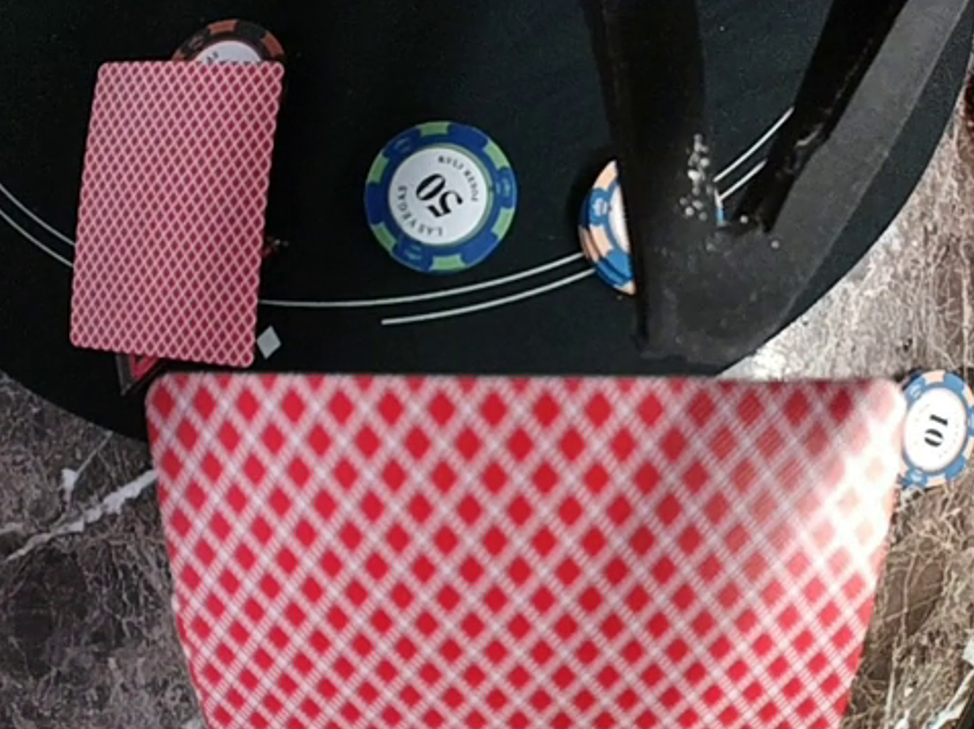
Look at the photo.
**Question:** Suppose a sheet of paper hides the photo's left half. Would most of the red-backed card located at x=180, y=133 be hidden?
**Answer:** yes

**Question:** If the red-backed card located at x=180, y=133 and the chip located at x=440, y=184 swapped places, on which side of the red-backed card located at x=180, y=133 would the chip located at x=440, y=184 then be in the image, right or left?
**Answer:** left

